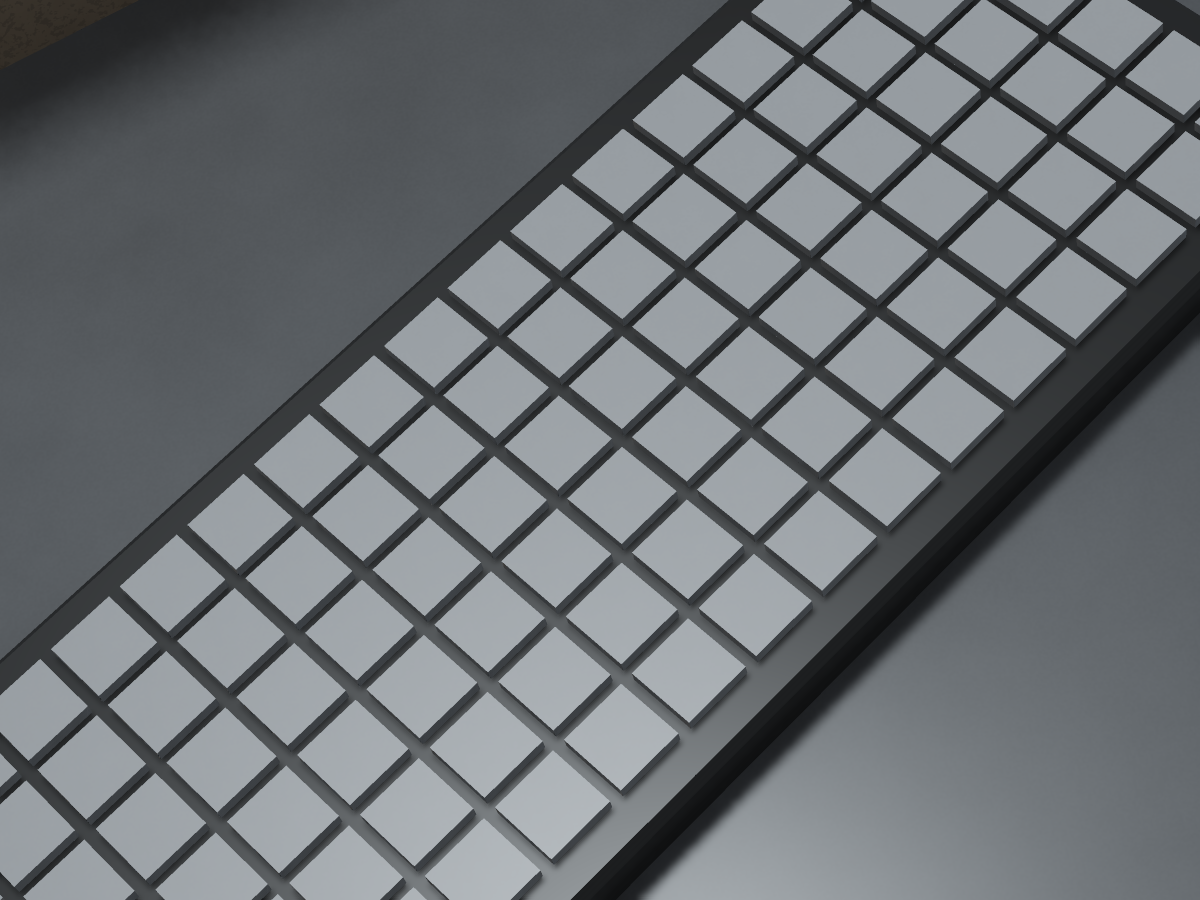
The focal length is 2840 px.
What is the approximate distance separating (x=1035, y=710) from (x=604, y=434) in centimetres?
10.5

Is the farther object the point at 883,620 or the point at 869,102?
the point at 869,102

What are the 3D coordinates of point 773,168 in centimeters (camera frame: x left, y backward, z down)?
(-3.8, -61.6, -6.1)

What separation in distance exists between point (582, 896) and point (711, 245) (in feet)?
0.487

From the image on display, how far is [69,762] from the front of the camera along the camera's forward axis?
57.2cm

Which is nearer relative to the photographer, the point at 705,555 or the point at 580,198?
the point at 705,555

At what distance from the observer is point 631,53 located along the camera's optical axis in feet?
2.161

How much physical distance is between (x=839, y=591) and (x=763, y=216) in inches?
3.55

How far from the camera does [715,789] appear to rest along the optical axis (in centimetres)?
56.0

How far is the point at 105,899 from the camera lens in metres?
0.556

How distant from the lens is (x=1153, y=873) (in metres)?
0.544

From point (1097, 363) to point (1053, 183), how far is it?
4.4 cm

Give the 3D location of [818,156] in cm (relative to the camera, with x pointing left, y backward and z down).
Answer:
(-4.7, -61.6, -6.4)

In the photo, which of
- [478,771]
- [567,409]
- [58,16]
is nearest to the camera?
[478,771]

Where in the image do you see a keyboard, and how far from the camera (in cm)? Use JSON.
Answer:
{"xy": [624, 467], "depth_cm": 58.6}

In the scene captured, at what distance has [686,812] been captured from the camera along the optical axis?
1.823 ft

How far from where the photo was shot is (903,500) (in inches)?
22.51

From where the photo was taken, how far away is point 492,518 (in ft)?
1.918
